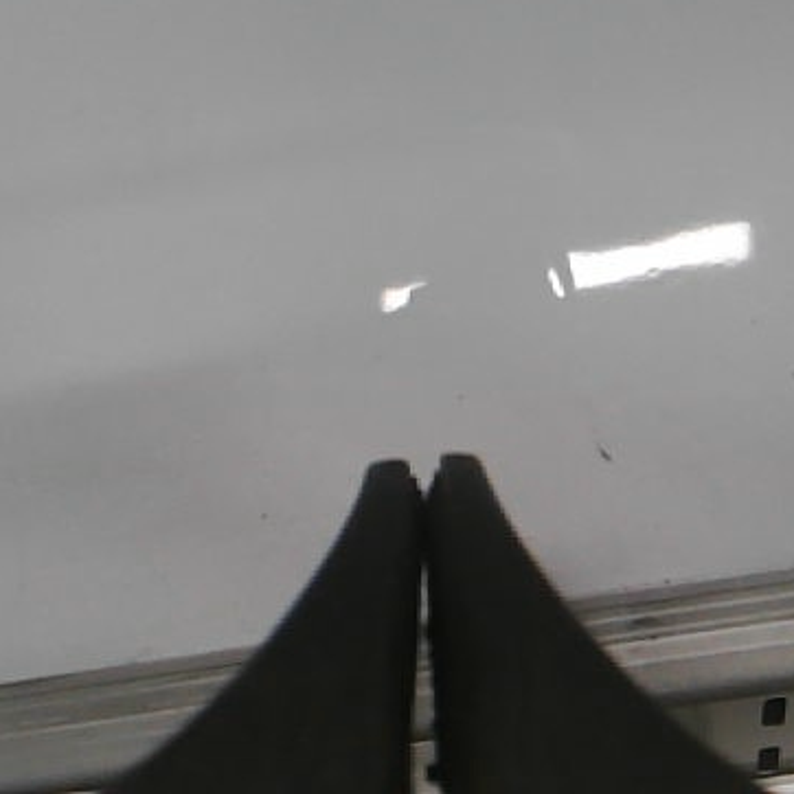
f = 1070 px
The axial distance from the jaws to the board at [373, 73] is 9.7 centimeters.
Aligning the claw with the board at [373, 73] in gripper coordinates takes 0.9 centimeters to the left and 3.1 centimeters up.
